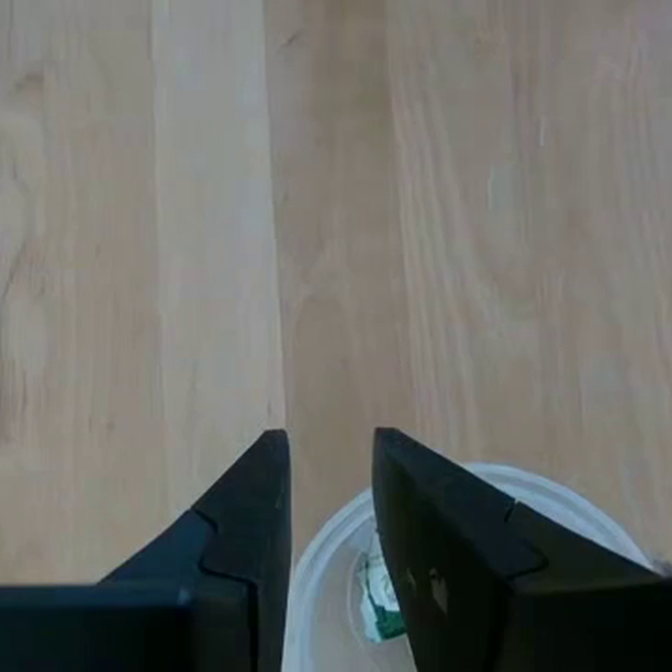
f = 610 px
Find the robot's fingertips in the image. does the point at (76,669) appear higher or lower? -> lower
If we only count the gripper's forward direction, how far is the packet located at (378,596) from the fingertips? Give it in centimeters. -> 6.7 centimeters
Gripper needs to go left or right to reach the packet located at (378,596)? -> right
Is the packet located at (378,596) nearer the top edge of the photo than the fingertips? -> no
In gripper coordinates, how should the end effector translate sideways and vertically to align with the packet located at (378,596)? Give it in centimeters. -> 2.6 centimeters right and 9.6 centimeters down
